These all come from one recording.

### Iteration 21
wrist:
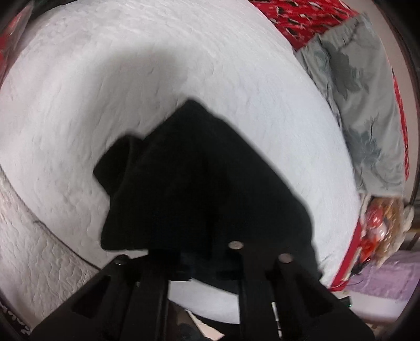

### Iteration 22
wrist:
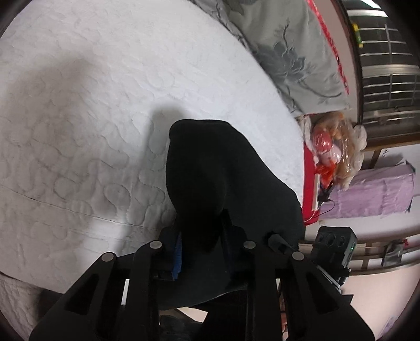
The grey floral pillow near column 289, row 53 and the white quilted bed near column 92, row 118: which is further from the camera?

The grey floral pillow.

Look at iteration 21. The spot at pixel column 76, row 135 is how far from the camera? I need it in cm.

9.5 cm.

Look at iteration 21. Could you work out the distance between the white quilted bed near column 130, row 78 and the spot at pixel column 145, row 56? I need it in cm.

2.9 cm.

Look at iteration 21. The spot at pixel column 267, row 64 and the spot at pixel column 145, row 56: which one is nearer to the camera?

The spot at pixel column 145, row 56.

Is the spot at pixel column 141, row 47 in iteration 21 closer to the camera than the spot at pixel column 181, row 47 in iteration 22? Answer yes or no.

Yes.

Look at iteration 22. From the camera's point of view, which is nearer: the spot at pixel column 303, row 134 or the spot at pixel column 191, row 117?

The spot at pixel column 191, row 117.

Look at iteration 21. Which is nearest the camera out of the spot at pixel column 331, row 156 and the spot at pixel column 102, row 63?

The spot at pixel column 102, row 63.

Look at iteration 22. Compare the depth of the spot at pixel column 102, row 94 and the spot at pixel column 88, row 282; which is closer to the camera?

The spot at pixel column 88, row 282.

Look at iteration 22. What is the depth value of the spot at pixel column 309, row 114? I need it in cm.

51.8 cm.

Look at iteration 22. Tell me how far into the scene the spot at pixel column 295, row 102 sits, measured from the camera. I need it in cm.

47.8 cm.

